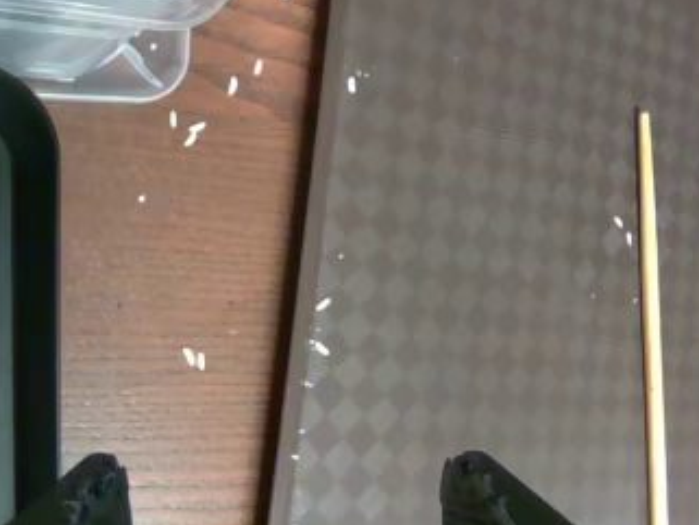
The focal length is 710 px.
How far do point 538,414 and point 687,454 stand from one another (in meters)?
0.110

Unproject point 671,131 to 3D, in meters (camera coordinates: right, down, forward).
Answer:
(0.166, -0.068, 0.383)

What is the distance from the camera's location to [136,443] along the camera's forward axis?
0.811ft

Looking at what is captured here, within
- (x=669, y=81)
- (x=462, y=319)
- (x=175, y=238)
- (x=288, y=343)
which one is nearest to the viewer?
(x=175, y=238)

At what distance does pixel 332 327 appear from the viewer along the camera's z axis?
0.282 metres

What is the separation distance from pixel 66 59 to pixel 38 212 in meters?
0.047

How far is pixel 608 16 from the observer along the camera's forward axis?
35.8cm

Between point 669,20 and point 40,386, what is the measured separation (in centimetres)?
35.2

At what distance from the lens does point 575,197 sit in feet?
1.146

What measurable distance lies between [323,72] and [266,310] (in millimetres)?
96

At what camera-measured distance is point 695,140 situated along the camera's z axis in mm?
393

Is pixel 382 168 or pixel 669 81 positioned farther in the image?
pixel 669 81

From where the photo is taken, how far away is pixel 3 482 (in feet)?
0.731

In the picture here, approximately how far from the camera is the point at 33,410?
222mm

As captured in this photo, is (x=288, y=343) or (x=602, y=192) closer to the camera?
(x=288, y=343)

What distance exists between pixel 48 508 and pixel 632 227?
0.347 metres

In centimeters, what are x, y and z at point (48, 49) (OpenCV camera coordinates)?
(-8.4, -5.9, 18.7)

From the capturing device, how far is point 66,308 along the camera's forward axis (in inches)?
9.16

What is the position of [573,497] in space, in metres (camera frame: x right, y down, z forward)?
(0.106, 0.112, 0.353)

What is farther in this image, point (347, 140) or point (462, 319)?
point (462, 319)

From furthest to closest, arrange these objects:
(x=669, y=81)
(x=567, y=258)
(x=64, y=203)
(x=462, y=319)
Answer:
1. (x=669, y=81)
2. (x=567, y=258)
3. (x=462, y=319)
4. (x=64, y=203)

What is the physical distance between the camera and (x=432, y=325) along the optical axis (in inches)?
12.10

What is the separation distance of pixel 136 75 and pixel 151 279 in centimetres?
7.2
